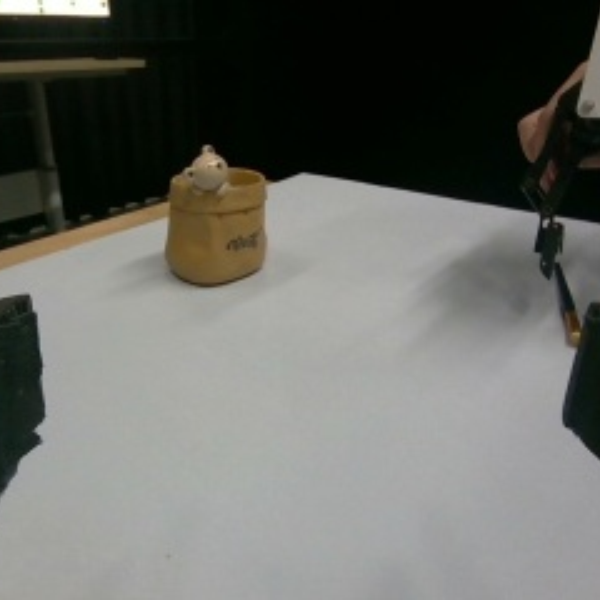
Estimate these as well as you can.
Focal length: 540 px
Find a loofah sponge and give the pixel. Not visible
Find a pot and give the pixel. x=218, y=228
